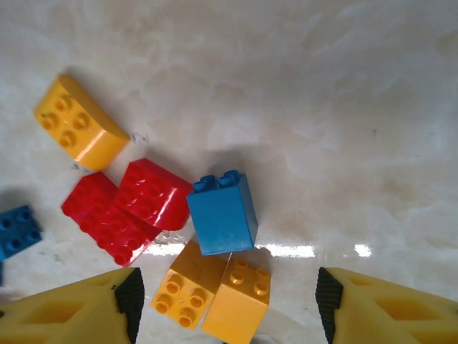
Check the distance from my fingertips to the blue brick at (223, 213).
Approximately 0.067 m
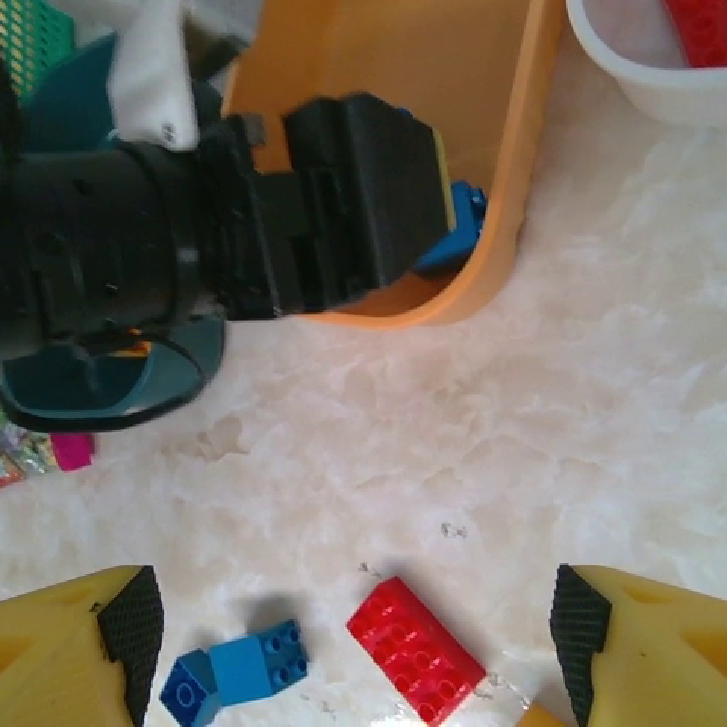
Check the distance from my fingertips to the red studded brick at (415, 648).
Approximately 0.212 m
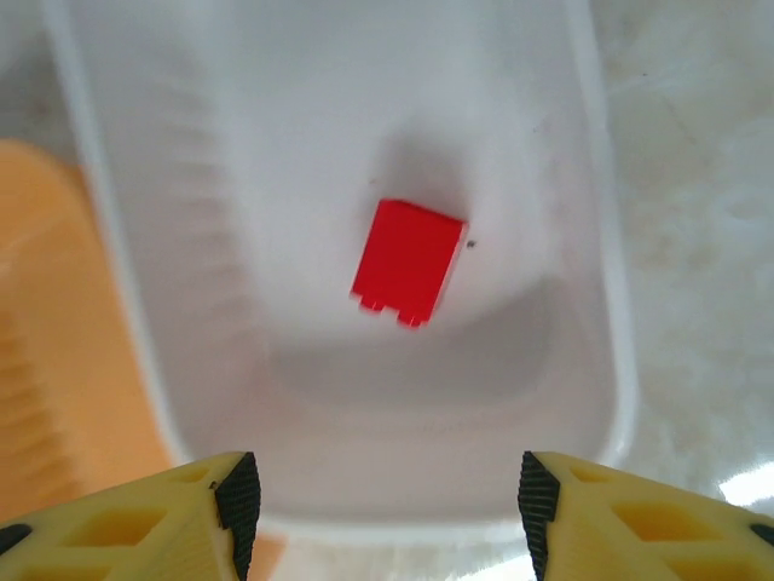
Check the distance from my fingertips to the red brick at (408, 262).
Approximately 0.095 m
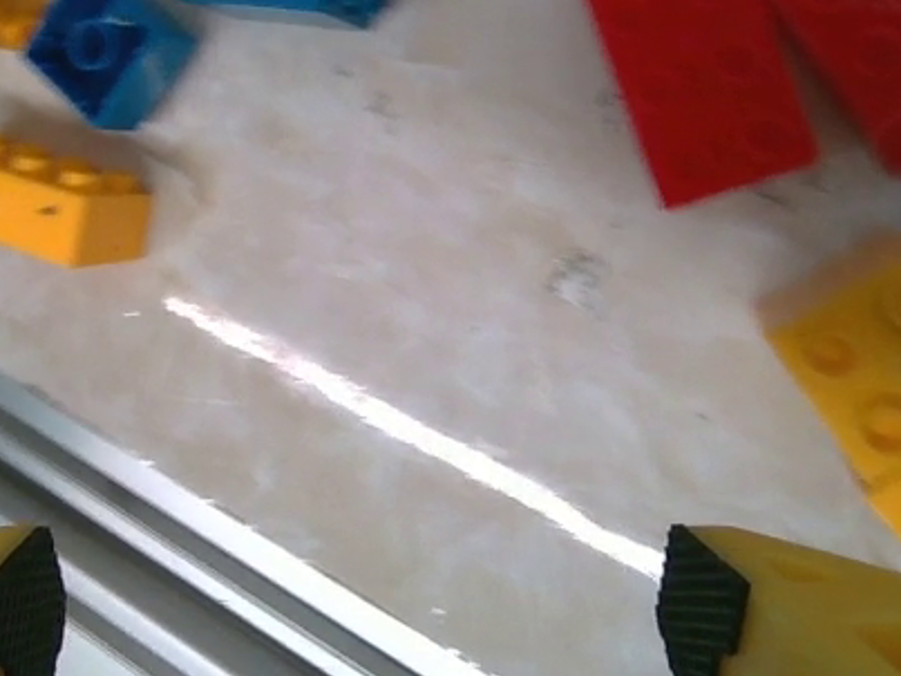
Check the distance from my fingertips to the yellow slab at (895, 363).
Approximately 0.111 m
